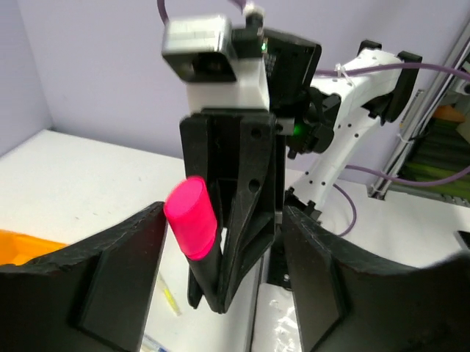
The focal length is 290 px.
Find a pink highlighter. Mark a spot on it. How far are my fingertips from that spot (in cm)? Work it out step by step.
Where the fingertips would meet: pixel (223, 210), depth ≈ 14.9 cm
Pink highlighter: pixel (188, 210), depth ≈ 12.6 cm
Ahead = object depth − fingertip depth = 12.6 − 14.9 = -2.3 cm
Right of the fingertips ≈ -1.4 cm
Down from the fingertips ≈ -0.3 cm
Straight-line distance = √(ahead² + right² + down²) = √((-2.3)² + (-1.4)² + (-0.3)²) = 2.7 cm
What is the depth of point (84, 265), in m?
0.071
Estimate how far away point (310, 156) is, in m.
0.810
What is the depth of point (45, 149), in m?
0.790
